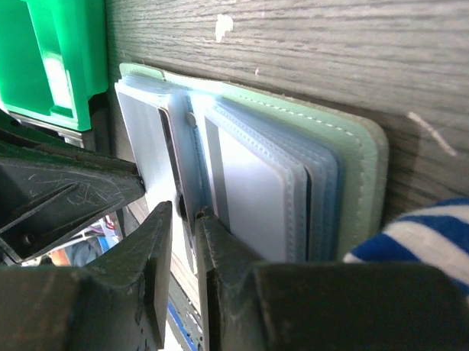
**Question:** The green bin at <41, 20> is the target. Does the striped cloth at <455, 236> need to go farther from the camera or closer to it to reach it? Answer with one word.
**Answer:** farther

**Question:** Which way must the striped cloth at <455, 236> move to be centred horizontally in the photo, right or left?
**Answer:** left

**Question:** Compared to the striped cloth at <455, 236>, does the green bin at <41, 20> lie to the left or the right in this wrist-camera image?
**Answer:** left

